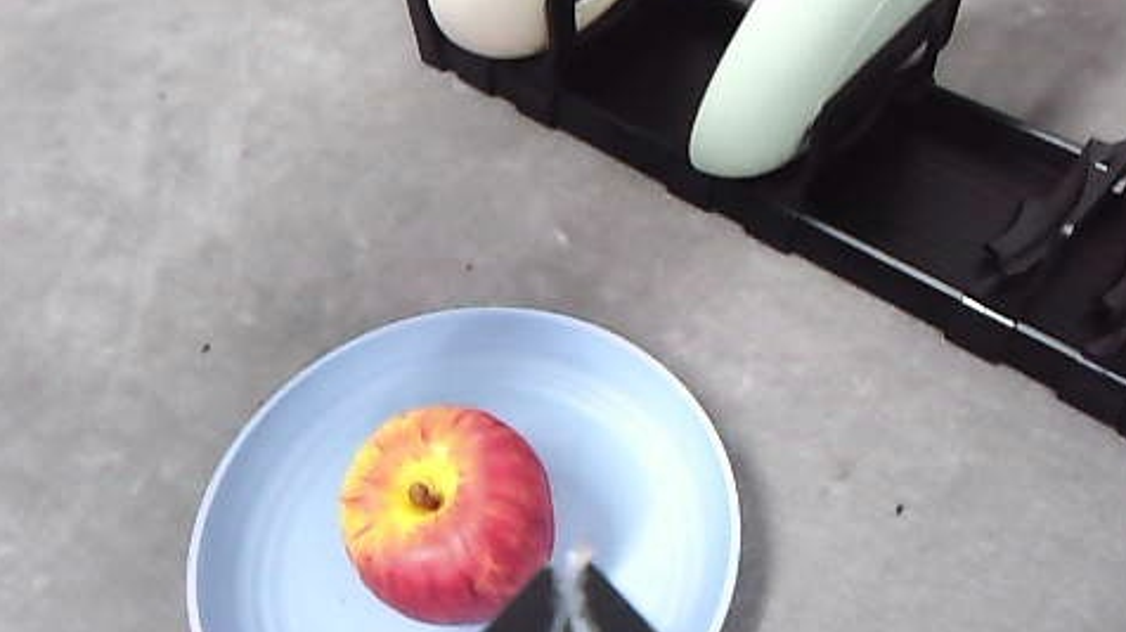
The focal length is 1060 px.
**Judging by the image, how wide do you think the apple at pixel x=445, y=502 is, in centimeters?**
7.1 cm

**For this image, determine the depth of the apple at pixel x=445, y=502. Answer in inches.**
13.7 in

